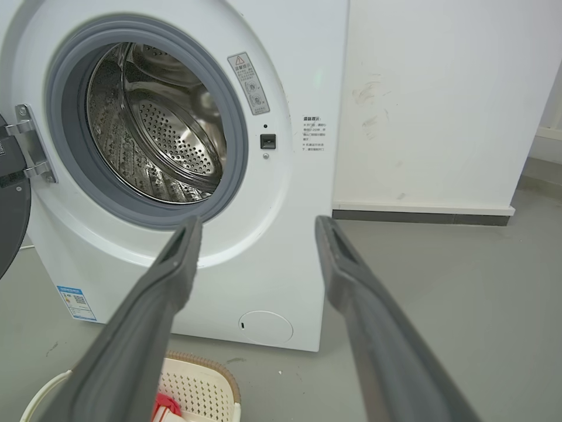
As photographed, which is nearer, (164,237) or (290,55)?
(290,55)

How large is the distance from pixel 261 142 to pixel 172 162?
51.5 centimetres

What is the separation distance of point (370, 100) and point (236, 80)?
2.171 ft

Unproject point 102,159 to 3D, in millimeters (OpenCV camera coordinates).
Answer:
(-358, -104, 544)

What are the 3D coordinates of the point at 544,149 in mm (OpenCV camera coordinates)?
(1121, -261, 1295)

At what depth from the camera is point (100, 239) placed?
21.60 inches

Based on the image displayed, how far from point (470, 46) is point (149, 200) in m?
0.948

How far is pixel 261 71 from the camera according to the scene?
0.376 metres

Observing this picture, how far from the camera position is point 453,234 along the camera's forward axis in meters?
1.065

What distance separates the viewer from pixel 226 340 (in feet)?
2.241

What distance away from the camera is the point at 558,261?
0.929 meters

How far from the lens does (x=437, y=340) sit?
69.4 centimetres

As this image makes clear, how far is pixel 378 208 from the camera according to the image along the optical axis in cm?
110.1

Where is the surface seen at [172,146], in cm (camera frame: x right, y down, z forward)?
(-32.7, -19.6, 84.3)

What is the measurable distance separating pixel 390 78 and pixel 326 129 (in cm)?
64.0

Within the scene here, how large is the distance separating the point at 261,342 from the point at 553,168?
1.502 m

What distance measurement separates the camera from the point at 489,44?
828 mm

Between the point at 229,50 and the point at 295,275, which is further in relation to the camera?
the point at 295,275

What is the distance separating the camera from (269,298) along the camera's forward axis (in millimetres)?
563

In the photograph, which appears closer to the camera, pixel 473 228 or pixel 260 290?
pixel 260 290

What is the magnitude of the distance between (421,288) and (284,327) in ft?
1.477

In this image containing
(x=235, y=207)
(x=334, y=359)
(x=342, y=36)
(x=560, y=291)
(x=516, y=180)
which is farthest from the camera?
(x=516, y=180)

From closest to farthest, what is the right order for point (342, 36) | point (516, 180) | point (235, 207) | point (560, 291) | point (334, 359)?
point (342, 36) < point (235, 207) < point (334, 359) < point (560, 291) < point (516, 180)
